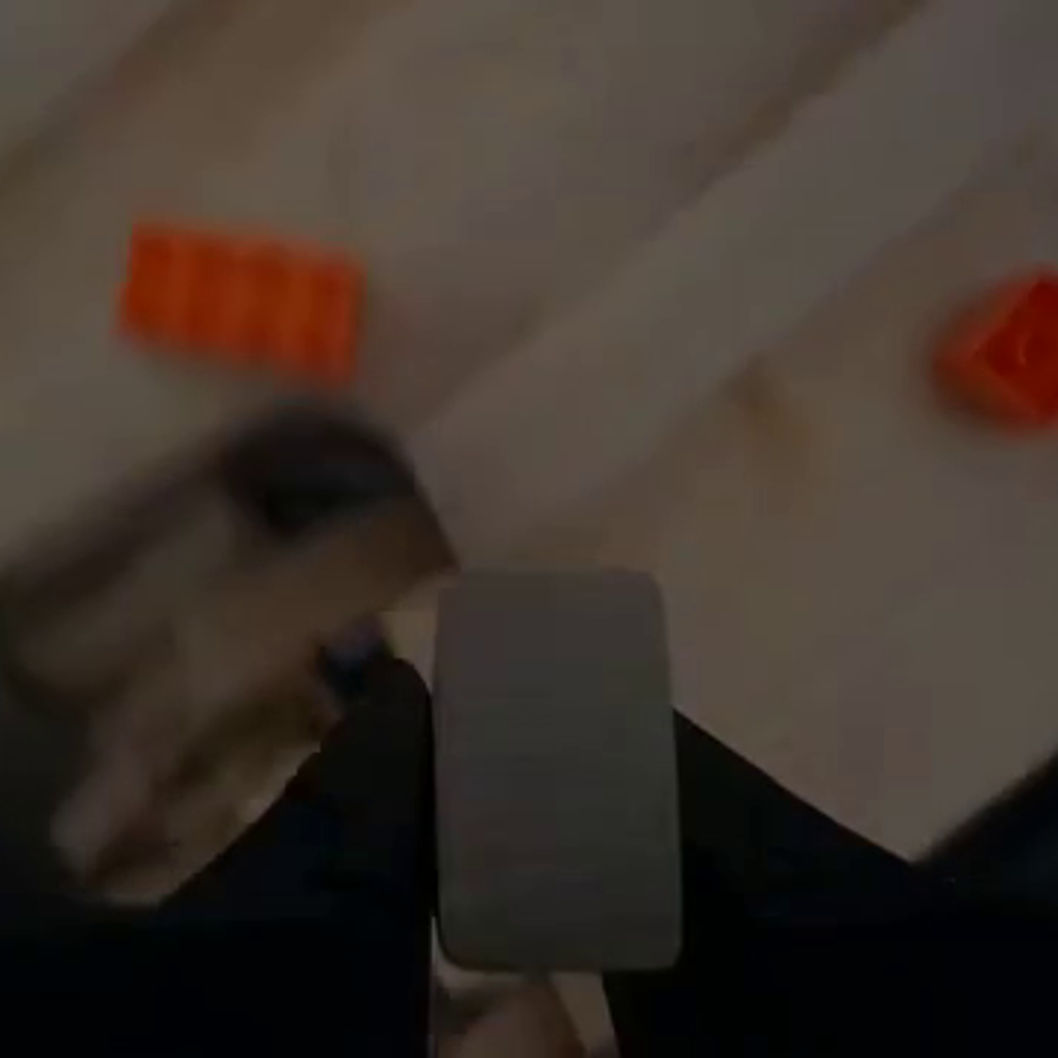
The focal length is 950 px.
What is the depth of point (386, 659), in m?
0.231
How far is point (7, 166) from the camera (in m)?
0.279
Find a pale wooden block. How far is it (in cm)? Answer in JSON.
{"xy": [559, 756], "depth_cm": 7.2}
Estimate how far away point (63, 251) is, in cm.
28.1
